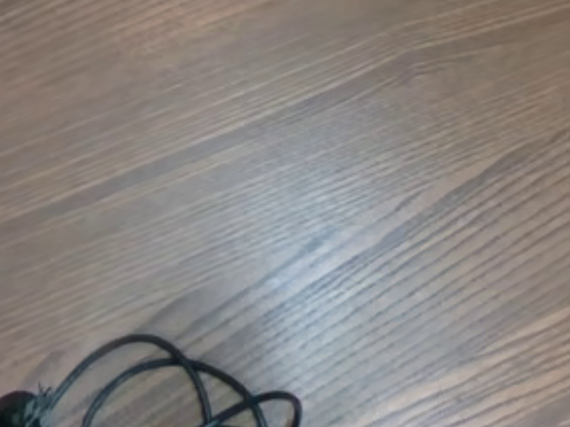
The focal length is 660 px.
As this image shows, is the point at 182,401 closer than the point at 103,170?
Yes

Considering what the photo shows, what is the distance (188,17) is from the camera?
49.2cm

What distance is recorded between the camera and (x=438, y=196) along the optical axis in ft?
1.528

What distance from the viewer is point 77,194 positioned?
459mm

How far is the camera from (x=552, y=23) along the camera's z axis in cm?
50.2

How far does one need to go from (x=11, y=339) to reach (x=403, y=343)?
9.86 inches

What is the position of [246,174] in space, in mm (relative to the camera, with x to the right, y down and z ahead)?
(-25, -28, 466)

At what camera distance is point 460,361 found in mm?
439

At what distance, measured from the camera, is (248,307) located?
17.48 inches

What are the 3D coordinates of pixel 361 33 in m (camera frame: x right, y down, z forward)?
(0.059, -0.138, 0.494)

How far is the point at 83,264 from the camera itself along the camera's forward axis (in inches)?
17.63

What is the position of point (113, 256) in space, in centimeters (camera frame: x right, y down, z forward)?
(-11.0, 2.8, 44.9)

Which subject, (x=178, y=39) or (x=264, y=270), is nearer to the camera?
(x=264, y=270)

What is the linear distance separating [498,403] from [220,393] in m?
0.186

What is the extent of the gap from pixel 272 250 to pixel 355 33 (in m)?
0.178

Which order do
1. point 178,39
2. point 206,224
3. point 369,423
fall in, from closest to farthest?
point 369,423, point 206,224, point 178,39

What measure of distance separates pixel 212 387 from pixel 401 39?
0.942ft

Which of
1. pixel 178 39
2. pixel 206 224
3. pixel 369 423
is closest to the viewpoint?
pixel 369 423

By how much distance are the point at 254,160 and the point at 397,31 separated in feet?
0.495

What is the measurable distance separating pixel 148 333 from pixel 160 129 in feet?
0.457

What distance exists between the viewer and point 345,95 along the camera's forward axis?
0.482 metres

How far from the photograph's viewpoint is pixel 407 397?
0.433m
